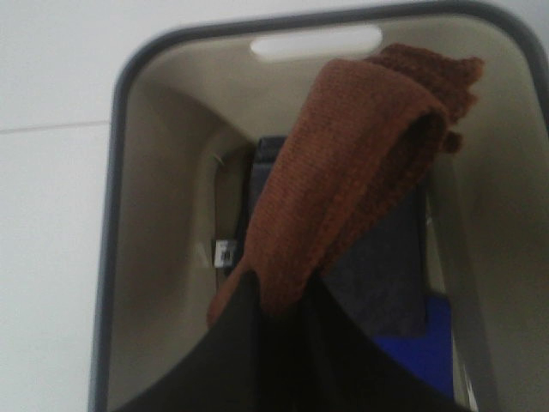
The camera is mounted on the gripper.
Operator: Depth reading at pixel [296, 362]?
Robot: 10.4 cm
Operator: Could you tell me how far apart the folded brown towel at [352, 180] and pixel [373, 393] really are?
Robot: 5.2 cm
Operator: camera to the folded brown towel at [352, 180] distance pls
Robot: 10.4 cm
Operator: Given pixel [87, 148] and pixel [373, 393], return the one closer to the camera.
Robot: Pixel [373, 393]
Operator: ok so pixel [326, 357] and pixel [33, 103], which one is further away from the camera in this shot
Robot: Pixel [33, 103]
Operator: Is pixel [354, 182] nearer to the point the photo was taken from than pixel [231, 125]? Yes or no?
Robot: Yes
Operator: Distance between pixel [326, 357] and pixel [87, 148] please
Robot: 48.7 cm
